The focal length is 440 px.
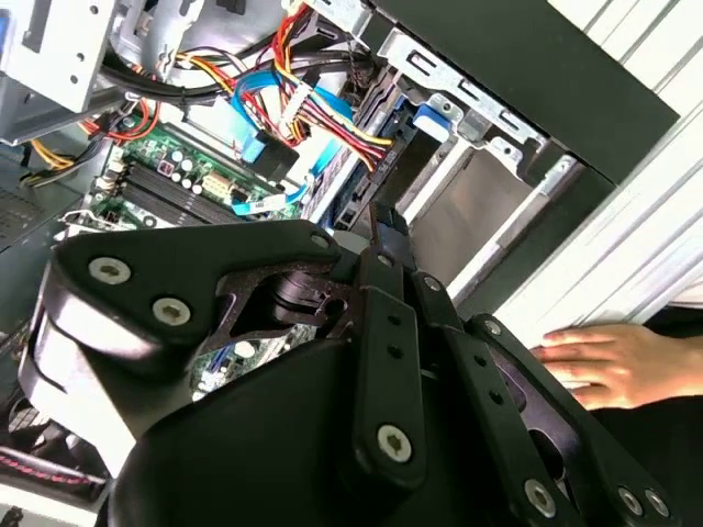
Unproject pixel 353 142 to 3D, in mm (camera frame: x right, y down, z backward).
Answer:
(1, -55, -199)

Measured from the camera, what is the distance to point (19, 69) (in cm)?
17.9

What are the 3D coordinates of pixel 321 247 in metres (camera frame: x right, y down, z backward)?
(-0.008, -0.004, -0.115)

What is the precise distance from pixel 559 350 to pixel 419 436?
425 millimetres

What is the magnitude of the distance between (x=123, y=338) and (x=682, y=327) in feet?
1.807

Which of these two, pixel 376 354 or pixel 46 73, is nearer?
pixel 376 354

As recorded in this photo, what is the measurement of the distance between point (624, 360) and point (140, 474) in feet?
1.537

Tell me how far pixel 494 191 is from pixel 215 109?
0.218 meters

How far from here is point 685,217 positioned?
1.260ft

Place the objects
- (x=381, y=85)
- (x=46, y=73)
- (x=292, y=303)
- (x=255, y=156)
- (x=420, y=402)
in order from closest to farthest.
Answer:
(x=420, y=402) → (x=292, y=303) → (x=255, y=156) → (x=46, y=73) → (x=381, y=85)

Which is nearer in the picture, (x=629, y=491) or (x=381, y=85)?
(x=629, y=491)

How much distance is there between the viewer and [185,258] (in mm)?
84

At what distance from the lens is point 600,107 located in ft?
0.578

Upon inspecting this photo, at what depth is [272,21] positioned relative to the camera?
0.311 metres

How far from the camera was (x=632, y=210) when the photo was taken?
0.383 metres

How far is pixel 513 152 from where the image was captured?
20.0 centimetres

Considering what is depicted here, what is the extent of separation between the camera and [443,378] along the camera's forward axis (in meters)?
0.096

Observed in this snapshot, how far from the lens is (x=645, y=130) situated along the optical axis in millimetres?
180

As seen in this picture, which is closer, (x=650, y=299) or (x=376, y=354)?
(x=376, y=354)

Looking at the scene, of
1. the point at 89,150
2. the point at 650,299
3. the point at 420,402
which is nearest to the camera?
the point at 420,402

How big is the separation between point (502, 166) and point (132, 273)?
0.835 ft

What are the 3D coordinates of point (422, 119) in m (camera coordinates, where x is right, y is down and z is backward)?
(0.031, -0.062, -0.189)

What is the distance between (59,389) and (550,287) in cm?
42.8
